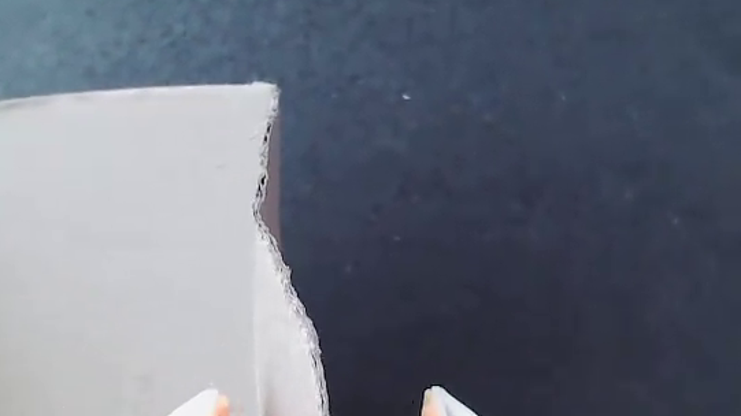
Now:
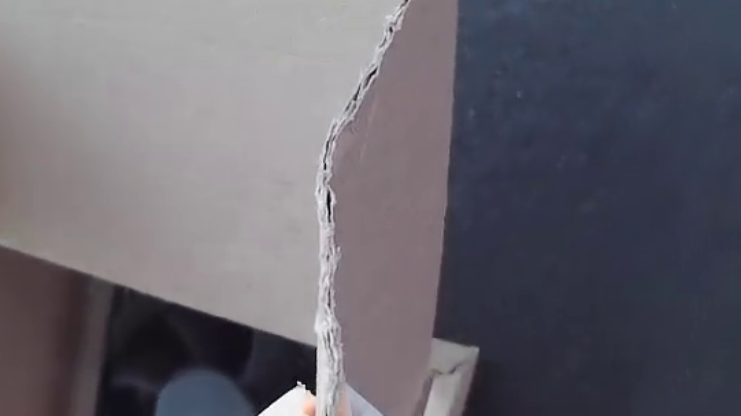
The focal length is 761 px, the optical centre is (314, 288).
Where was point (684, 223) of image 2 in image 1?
[588, 349]
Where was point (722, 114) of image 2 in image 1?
[625, 217]
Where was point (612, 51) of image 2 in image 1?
[494, 171]
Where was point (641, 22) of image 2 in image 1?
[524, 130]
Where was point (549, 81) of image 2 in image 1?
[427, 219]
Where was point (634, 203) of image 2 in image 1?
[531, 336]
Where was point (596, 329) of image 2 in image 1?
out of view
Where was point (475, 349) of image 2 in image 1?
out of view
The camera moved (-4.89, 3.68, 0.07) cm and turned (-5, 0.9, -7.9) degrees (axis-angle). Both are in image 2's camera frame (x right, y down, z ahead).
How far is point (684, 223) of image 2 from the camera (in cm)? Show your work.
Same point in image 1: (588, 349)
Lens distortion: too large to triangulate
Depth by eye ≈ 25.3 cm
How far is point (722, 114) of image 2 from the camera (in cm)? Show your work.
Same point in image 1: (625, 217)
Lens distortion: too large to triangulate
Depth by eye ≈ 24.8 cm
